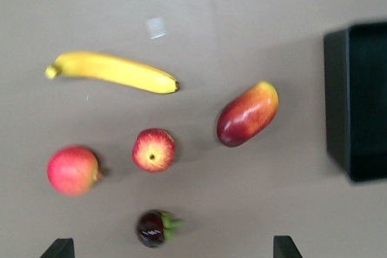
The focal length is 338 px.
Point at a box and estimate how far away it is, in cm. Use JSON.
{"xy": [337, 105], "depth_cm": 52.3}
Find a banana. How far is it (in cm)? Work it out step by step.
Location: (112, 71)
Endpoints: (53, 62), (176, 80)
Size in pixels = sqrt((176 - 53)**2 + (80 - 62)**2) = 124 px
True size ~ 17.9 cm
Depth = focal length * true size / size in pixels = 338 * 17.9 / 124 = 48.8 cm
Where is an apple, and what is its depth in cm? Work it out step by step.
Location: (154, 149)
Endpoints: (150, 171), (158, 128)
Size in pixels = sqrt((158 - 150)**2 + (171 - 128)**2) = 44 px
True size ~ 6.8 cm
Depth = focal length * true size / size in pixels = 338 * 6.8 / 44 = 52.2 cm
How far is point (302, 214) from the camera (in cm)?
62.6
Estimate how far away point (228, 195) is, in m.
0.61
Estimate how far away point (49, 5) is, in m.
0.53
